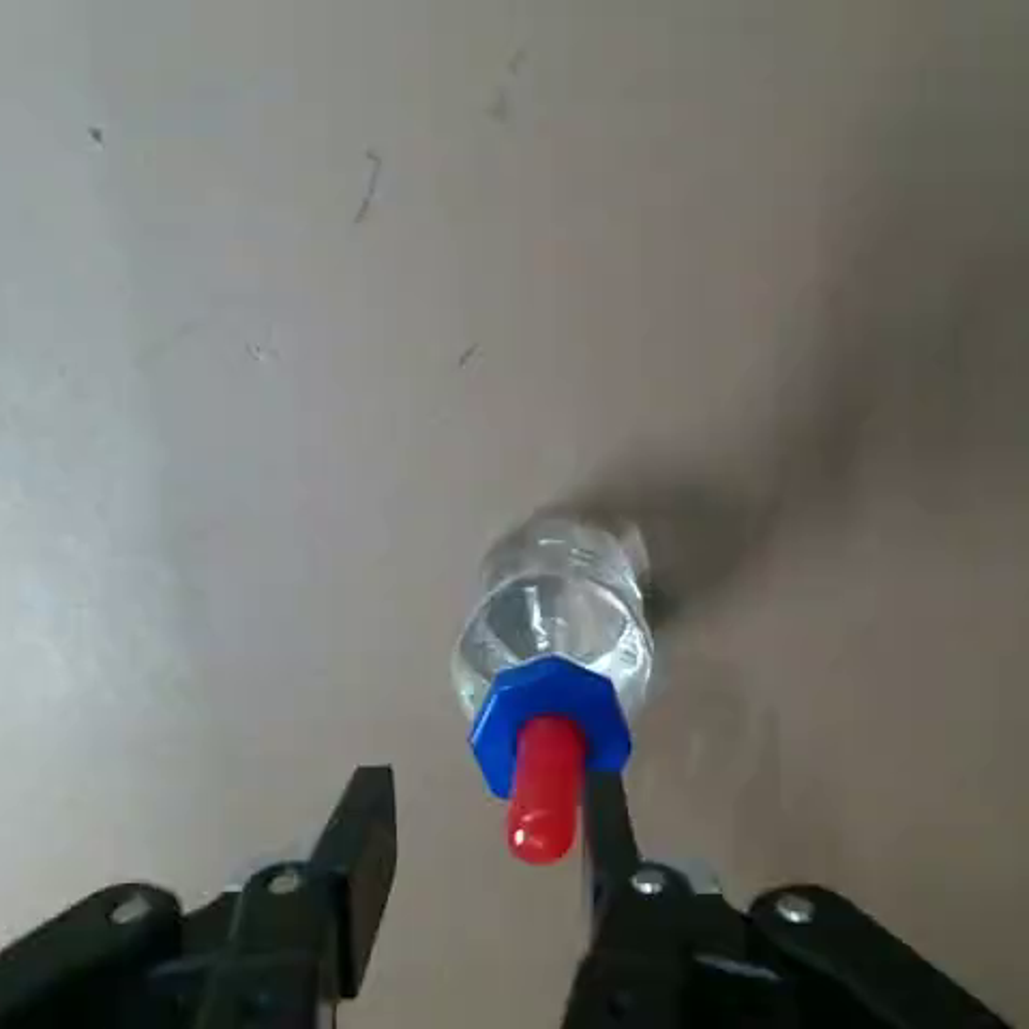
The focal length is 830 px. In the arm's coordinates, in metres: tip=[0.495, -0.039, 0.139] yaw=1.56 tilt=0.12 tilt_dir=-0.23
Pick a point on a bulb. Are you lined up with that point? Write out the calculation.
Bulb: pixel (543, 785)
Spot straight below the gripper: (501, 733)
Gap right in the picture ≈ 0.009 m
Gap up in the picture ≈ -0.001 m
Picture right, in the arm's axes = (cos(yaw), sin(yaw)) = (cos(1.56), sin(1.56)) = (0.011, 1.000)
Picture up, in the arm's axes = (-sin(yaw), cos(yaw)) = (-1.000, 0.011)
Move = gap right × picture right + gap up × picture up = 0.009 × (0.011, 1.000) + (-0.001) × (-1.000, 0.011) = (0.001, 0.009) m
Goal = tip + move = (0.495, -0.039) + (0.001, 0.009) = (0.496, -0.030) m
Distance to move = √(0.001² + 0.009²) = 0.009 m
Lined up (within 0.02 m)? 0.009 < 0.02, so yes
